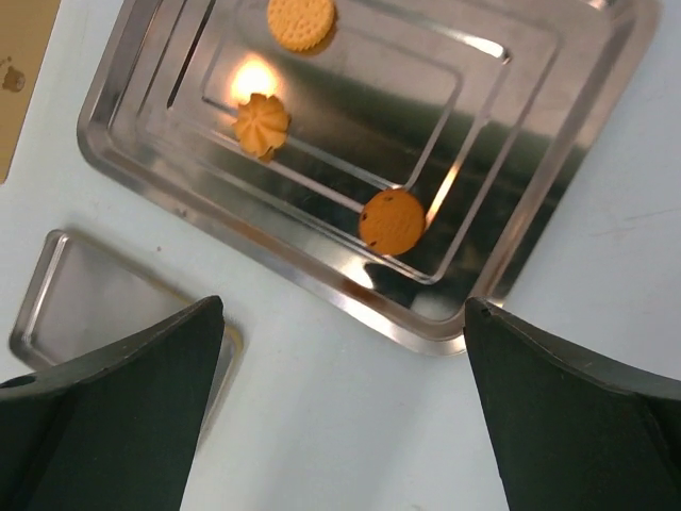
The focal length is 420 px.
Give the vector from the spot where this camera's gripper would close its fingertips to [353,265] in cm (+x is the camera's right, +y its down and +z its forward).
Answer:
(0.7, -1.2, 13.5)

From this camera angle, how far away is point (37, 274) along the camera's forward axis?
35.1 centimetres

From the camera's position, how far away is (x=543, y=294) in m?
0.256

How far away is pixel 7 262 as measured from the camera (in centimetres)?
36.3

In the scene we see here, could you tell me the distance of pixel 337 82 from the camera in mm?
285

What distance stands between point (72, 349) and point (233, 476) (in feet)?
0.565

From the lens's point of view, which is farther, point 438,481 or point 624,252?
point 438,481

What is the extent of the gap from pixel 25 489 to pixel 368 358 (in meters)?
0.233

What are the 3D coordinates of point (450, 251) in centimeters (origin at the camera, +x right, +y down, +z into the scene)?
(6.8, -0.4, 26.9)

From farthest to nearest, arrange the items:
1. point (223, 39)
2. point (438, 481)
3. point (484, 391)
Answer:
point (223, 39) → point (438, 481) → point (484, 391)

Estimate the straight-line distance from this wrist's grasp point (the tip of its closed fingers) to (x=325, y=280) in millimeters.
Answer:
135

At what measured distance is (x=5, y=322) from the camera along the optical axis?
365mm

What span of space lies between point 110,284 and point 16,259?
104 mm

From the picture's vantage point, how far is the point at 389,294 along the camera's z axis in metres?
0.279

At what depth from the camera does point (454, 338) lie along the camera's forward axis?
0.852ft

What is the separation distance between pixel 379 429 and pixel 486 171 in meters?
0.185

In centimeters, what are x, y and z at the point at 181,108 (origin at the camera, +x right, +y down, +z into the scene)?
(-12.5, -11.5, 31.6)

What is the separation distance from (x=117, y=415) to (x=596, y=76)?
29.0 cm

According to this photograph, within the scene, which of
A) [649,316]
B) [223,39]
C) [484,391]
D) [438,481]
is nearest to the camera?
[484,391]

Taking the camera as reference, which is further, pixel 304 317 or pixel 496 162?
pixel 304 317

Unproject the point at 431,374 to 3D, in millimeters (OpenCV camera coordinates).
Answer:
(57, 76, 273)

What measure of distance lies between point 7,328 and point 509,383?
0.428 metres

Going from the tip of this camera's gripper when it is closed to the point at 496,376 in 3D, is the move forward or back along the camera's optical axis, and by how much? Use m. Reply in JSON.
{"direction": "back", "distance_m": 0.032}

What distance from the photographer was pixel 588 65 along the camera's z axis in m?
0.247

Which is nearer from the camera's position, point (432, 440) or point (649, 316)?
point (649, 316)

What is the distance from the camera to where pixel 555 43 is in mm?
251

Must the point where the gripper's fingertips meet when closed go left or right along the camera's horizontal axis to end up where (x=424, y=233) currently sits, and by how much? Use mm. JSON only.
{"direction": "right", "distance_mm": 53}
